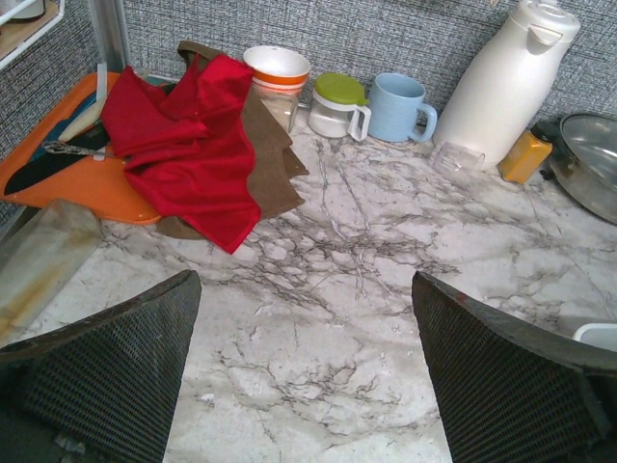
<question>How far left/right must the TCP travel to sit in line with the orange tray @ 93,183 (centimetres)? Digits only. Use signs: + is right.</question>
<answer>-27.5</answer>
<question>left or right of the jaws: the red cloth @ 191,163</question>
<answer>left</answer>
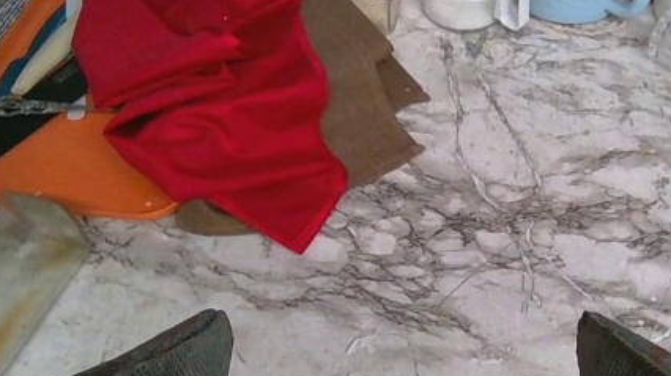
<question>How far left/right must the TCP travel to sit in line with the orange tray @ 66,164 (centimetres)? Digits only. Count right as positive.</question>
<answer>-26.2</answer>
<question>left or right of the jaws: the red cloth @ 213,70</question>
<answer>left</answer>
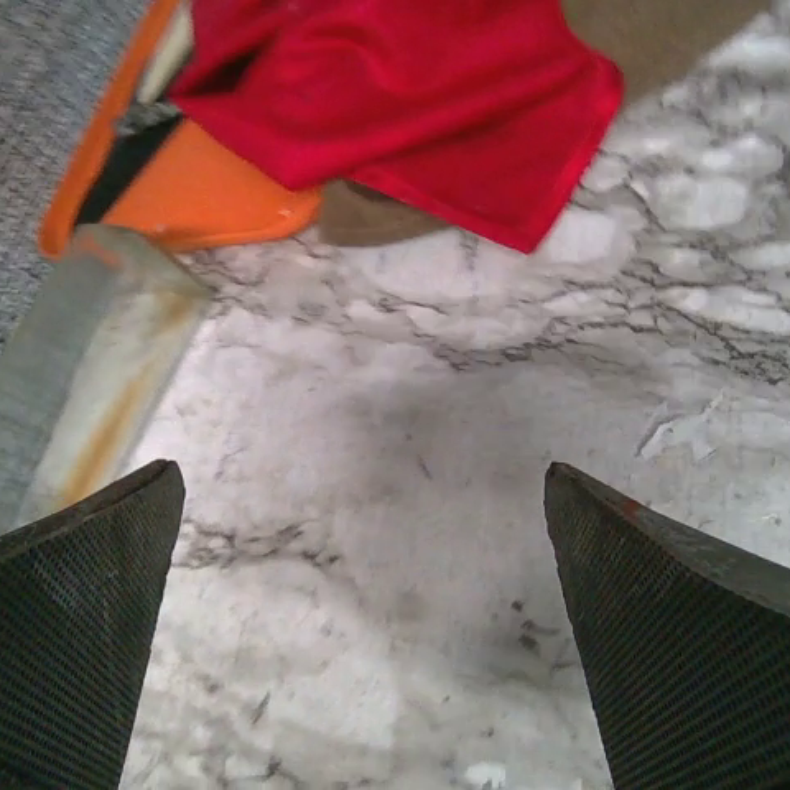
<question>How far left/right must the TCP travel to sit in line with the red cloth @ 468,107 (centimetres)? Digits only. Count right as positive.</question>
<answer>4.5</answer>
